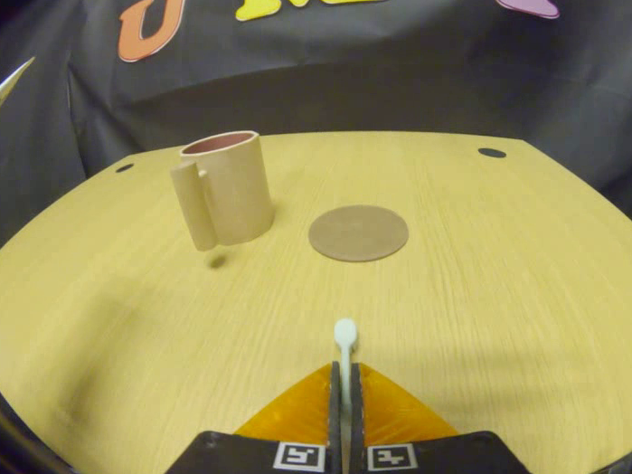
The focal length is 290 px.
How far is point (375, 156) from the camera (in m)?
0.46
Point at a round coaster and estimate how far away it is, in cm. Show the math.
Pixel: (358, 233)
Opposite edges: (309, 233), (408, 233)
Size in pixels = 408 - 309 = 99 px
Actual size ~ 9.0 cm
Distance from the camera = focal length * actual size / size in pixels = 290 * 9.0 / 99 = 26.4 cm
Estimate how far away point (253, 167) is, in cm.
23.6
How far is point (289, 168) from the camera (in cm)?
42.8
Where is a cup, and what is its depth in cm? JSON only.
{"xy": [217, 177], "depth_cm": 21.6}
